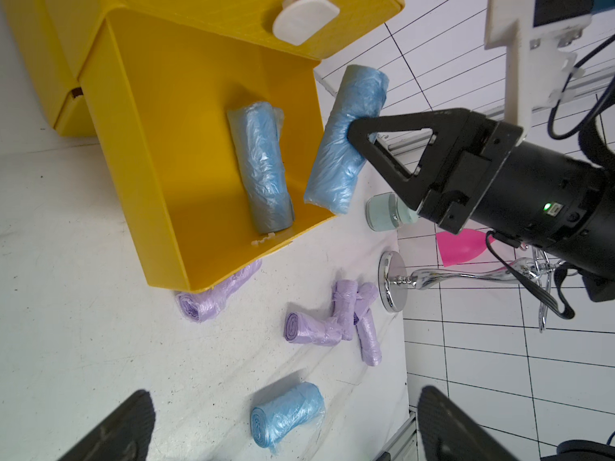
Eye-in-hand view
teleop check: sideways distance from claw to the lilac roll at (345, 294)? -> 0.118 metres to the right
Would the hand remain short of the lilac roll at (345, 294) following a 0.2 metres forward move along its axis? (Y/N) -> Y
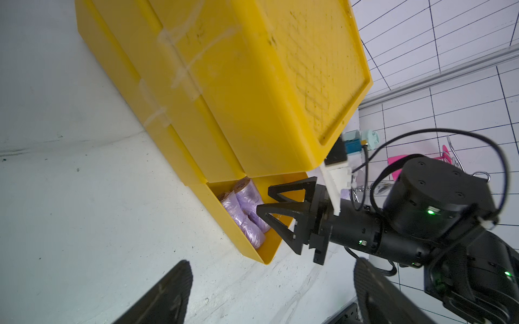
teleop check: sideways distance from claw to the yellow plastic drawer at (272, 57)? -> 0.003 metres to the right
Would the hand remain short of the yellow plastic drawer at (272, 57) following a 0.1 metres forward move along its axis? (Y/N) -> N
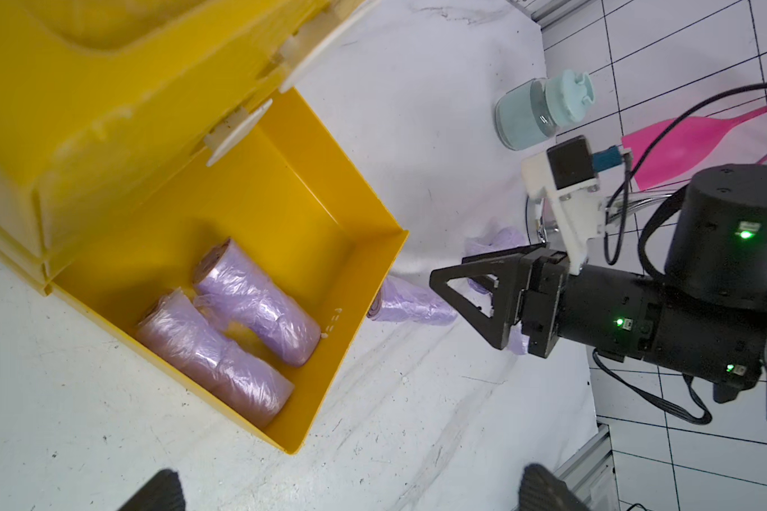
teleop check: sideways distance from claw to the lilac roll at (175, 332)? -> 0.097 metres to the left
Would the hand remain short of the lilac roll at (175, 332) following a 0.3 metres forward move along its axis? (Y/N) -> N
